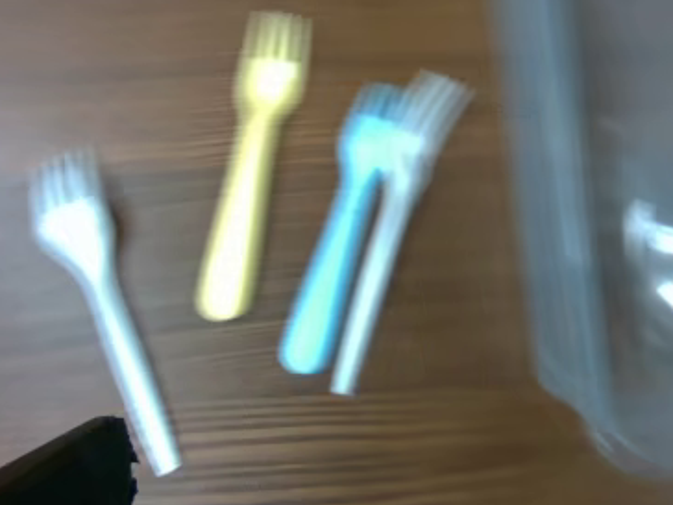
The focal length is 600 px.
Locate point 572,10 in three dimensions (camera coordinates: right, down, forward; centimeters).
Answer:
(13.5, -13.9, 32.5)

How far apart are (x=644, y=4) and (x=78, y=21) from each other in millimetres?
315

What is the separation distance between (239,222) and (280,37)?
103 millimetres

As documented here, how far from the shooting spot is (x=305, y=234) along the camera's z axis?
31.9 centimetres

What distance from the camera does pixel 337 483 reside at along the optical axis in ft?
1.010

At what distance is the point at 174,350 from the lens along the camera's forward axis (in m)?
0.317

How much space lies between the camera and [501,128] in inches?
12.63

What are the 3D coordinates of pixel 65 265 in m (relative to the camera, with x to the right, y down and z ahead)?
(-0.134, 0.006, 0.322)

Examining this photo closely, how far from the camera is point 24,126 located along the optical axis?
0.329 meters

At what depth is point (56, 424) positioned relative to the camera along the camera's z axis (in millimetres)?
316

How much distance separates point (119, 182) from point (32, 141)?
4.9 cm

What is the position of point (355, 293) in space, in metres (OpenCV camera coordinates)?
(0.011, 0.021, 0.314)

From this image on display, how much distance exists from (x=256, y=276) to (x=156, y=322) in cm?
5.4

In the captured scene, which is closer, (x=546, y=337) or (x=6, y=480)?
(x=6, y=480)

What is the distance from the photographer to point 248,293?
1.031 feet

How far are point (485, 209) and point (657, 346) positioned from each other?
120 mm

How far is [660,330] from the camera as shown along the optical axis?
30.8 centimetres

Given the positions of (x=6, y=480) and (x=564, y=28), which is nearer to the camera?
(x=6, y=480)

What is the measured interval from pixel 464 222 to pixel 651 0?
0.175 metres

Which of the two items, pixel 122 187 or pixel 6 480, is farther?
pixel 122 187

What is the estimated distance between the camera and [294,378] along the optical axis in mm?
313
